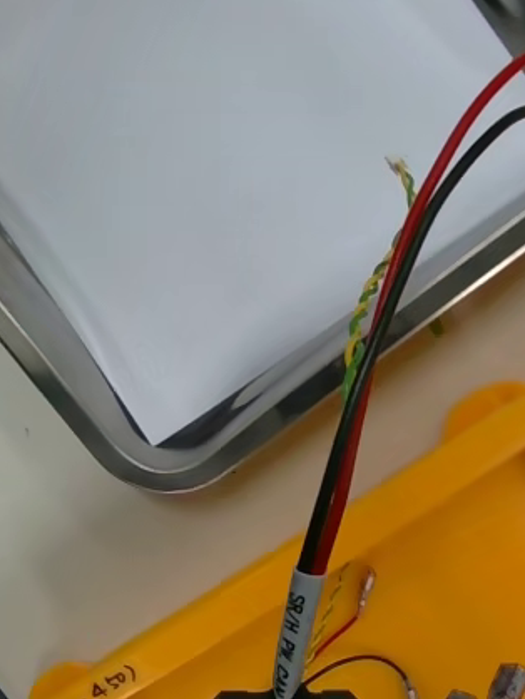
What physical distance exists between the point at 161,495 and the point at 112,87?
0.18 meters

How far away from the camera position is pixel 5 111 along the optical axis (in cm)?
29.3

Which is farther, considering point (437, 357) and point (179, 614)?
point (437, 357)

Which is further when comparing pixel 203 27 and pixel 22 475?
pixel 22 475

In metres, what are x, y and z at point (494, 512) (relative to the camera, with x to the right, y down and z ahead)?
(0.102, 0.072, 0.284)

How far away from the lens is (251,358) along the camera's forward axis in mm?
289

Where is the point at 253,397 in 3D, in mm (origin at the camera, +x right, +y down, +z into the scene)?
(-4, 21, 285)

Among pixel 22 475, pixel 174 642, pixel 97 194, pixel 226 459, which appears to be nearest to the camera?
pixel 174 642

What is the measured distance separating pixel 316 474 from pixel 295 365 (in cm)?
5.3

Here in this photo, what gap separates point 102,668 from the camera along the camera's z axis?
0.25m

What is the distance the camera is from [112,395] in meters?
0.29

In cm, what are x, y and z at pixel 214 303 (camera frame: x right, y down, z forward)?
(-2.0, -1.9, 28.9)

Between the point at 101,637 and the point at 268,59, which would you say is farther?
the point at 101,637

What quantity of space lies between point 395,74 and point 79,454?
216 mm

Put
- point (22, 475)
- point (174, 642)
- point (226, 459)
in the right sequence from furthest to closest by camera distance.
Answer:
1. point (22, 475)
2. point (226, 459)
3. point (174, 642)

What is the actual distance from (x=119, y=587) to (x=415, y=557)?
0.14 m

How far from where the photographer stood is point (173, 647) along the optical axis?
243mm

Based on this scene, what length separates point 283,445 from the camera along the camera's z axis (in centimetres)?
29.7

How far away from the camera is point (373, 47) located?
0.27 meters

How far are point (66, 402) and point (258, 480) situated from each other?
92 mm

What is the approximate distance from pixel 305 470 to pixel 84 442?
0.319 ft

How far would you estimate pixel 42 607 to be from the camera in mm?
324

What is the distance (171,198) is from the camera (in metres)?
0.29
